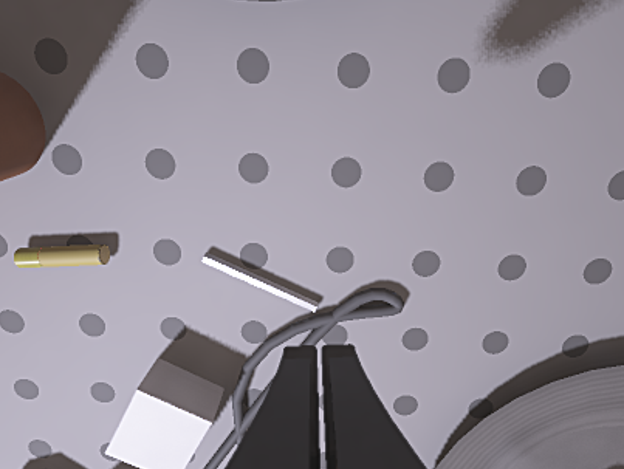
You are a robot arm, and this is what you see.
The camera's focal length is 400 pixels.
how far is the block @ (166, 420) from point (50, 316) in real life
Use cm. Answer in JSON.
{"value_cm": 8.8}
how far is the plate @ (590, 455) from the battery @ (62, 256) in real life
Use cm. Answer in JSON.
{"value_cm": 32.4}
how far is point (578, 123) from point (569, 387) in real life
Use cm. Answer in JSON.
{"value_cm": 13.9}
how far is point (65, 194) from point (412, 37) in real life
Use cm. Answer in JSON.
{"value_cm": 18.1}
how far is point (360, 175) from point (514, 268) in real life
Use cm. Answer in JSON.
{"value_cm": 9.6}
i need the depth for the block @ (166, 420)
Use cm. Answer in JSON.
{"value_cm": 20.4}
